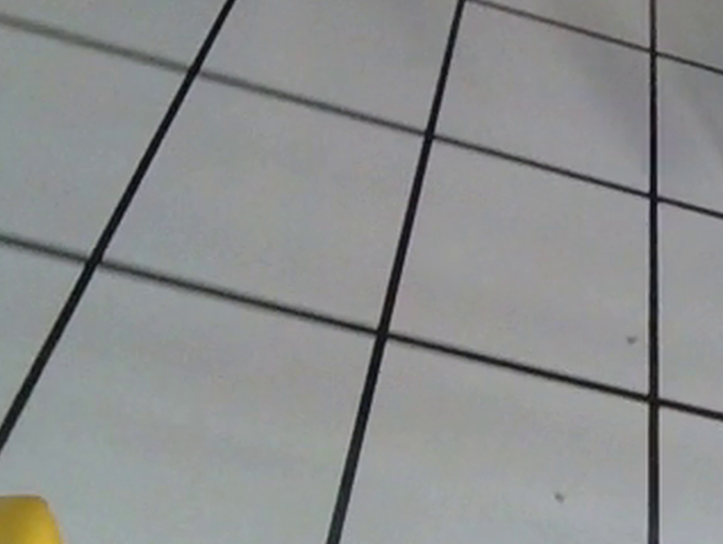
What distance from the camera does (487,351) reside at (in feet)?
1.04

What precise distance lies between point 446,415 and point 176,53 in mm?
190

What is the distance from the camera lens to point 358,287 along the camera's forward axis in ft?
1.06

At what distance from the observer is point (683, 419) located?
310mm

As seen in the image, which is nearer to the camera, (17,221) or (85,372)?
(85,372)

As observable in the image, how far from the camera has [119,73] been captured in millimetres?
368

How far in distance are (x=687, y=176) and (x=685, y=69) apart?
75 mm

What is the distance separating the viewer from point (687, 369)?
32.3cm

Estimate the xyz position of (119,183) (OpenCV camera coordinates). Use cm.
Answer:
(-8.6, -3.2, 33.6)

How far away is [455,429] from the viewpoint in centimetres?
29.7

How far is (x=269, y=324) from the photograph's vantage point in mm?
311

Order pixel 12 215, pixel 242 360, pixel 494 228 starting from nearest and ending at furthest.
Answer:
pixel 242 360 < pixel 12 215 < pixel 494 228

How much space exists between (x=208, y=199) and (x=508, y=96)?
0.14 metres

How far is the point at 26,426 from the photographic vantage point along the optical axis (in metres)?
0.28

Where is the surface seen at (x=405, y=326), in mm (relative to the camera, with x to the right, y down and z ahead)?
(16, 19, 317)

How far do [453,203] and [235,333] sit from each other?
0.10 meters

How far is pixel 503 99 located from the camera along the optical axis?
0.39m

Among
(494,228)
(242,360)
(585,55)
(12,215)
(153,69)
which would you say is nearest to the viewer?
(242,360)

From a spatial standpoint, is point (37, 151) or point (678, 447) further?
point (37, 151)

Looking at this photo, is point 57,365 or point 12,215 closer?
point 57,365

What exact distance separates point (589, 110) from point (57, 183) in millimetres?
224

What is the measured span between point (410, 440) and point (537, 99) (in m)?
0.18

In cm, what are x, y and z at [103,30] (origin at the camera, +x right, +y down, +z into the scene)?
(-10.5, -9.9, 38.1)
